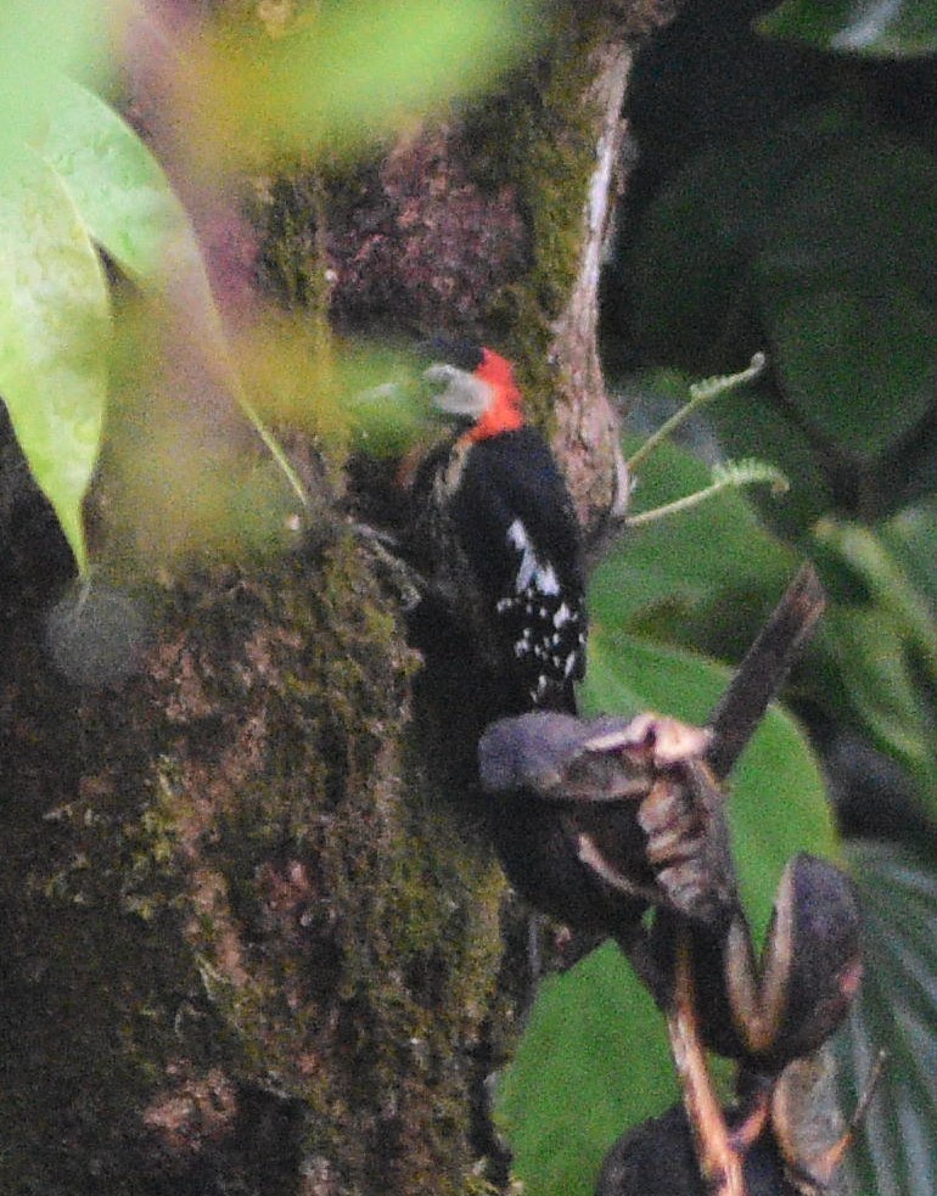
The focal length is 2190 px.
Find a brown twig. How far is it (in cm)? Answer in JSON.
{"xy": [766, 668], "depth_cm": 68.3}
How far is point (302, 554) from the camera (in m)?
0.958
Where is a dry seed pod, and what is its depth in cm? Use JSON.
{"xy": [607, 817], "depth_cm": 68.5}
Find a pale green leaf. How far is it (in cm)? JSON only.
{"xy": [113, 183], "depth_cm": 61.2}
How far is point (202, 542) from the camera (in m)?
0.911
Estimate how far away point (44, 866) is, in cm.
95.0
